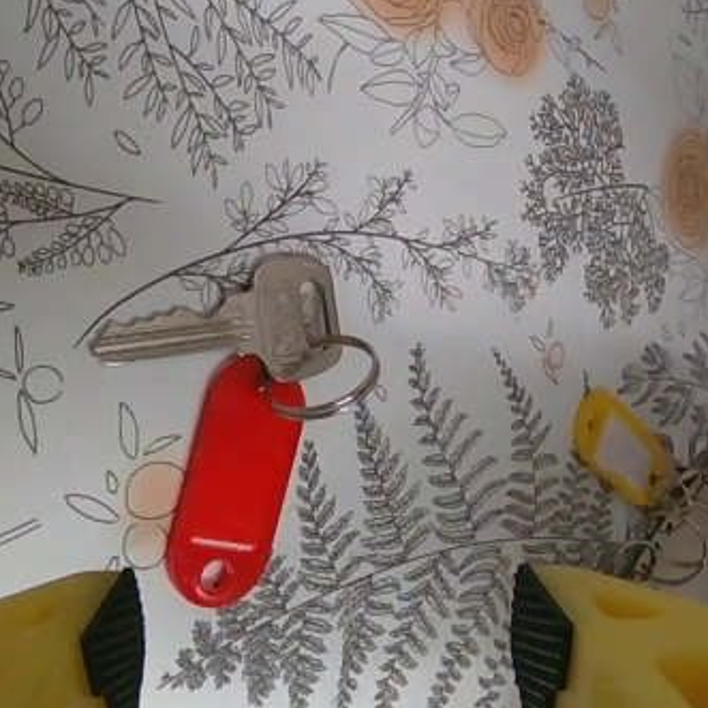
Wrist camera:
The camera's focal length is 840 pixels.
A horizontal scan of the image sees the yellow tag at 621,439 before the red tag at 232,475. At which edge, right or left, does the scan finish? -> left
To make the yellow tag at 621,439 bump the red tag at 232,475 by a sideways shove, should the shove go leftward or rightward, as the camera sees it? -> leftward
Is `depth(the red tag at 232,475) - depth(the yellow tag at 621,439)` positive or negative? -> negative
